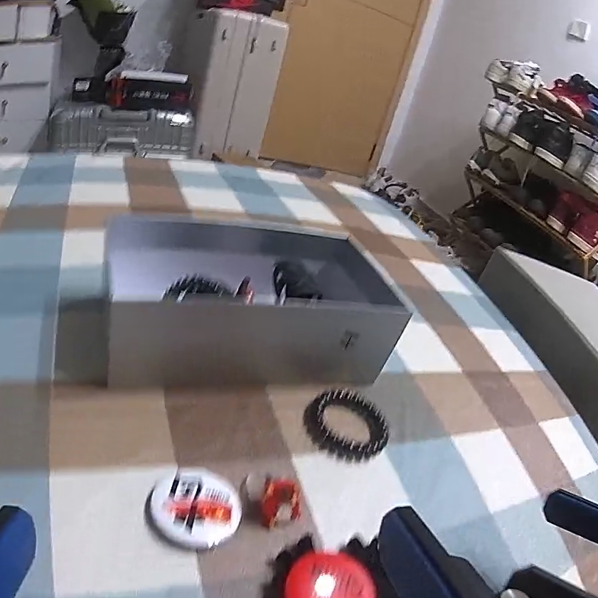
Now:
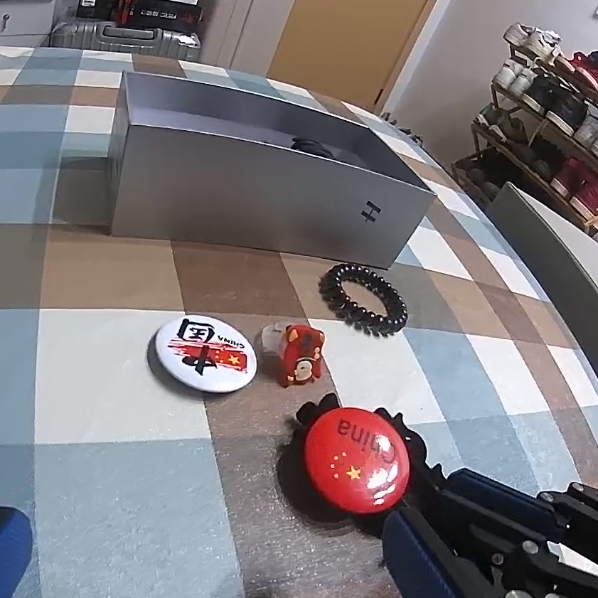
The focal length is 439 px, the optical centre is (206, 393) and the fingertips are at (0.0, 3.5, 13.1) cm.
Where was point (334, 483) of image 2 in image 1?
out of view
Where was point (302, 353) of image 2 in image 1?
[281, 501]
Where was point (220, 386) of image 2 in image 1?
[207, 541]
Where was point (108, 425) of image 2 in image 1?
[115, 578]
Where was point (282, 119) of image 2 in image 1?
[264, 243]
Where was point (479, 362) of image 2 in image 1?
[464, 463]
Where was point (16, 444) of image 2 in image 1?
out of view
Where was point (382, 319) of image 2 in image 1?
[363, 445]
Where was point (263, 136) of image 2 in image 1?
[244, 271]
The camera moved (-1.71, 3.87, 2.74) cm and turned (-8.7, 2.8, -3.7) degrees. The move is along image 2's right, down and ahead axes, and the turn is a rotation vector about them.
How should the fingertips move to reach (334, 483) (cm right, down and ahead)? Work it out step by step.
Same point in image 1: out of view, so can't triangulate
Depth by eye: about 14.5 cm
Right of the camera: about 4.4 cm
Down from the camera: about 3.1 cm
Offset = (right, down, depth) - fingertips = (4.4, 3.1, 14.5) - (0.0, 3.5, 13.1) = (4.4, -0.4, 1.4) cm
Is that point where the fingertips would close? maybe
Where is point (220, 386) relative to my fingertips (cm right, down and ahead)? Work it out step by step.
Same point in image 1: (207, 541)
Lens distortion: too large to triangulate
Depth by eye: about 16.8 cm
Right of the camera = (x - centre x) * depth / focal length = (220 - 206) * 16.8 / 439 = 0.5 cm
Down from the camera = (y - centre y) * depth / focal length = (386 - 393) * 16.8 / 439 = -0.3 cm
Offset = (right, down, depth) - fingertips = (0.5, -0.3, 16.8) - (0.0, 3.5, 13.1) = (0.5, -3.8, 3.7) cm
Is that point where the fingertips would close? no
